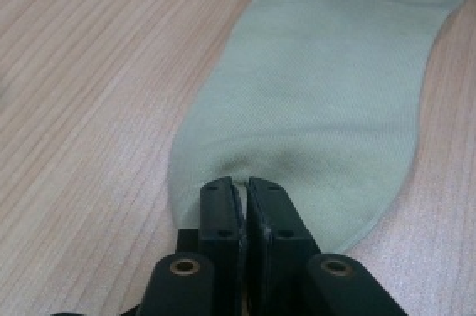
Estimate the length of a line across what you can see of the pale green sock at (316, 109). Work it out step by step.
Real span ≈ 7.6 cm
Opposite edges: (209, 77), (417, 141)
Apparent span = √((417 - 209)² + (141 - 77)²) = 218 px
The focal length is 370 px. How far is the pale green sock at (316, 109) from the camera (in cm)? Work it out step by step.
Distance = focal length · real span / apparent span = 370 · 7.6 / 218 = 12.9 cm
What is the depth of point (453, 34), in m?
0.15
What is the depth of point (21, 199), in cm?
12.3
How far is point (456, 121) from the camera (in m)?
0.13
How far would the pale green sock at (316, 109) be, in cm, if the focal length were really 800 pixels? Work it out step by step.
Distance = focal length · real span / apparent span = 800 · 7.6 / 218 = 27.9 cm
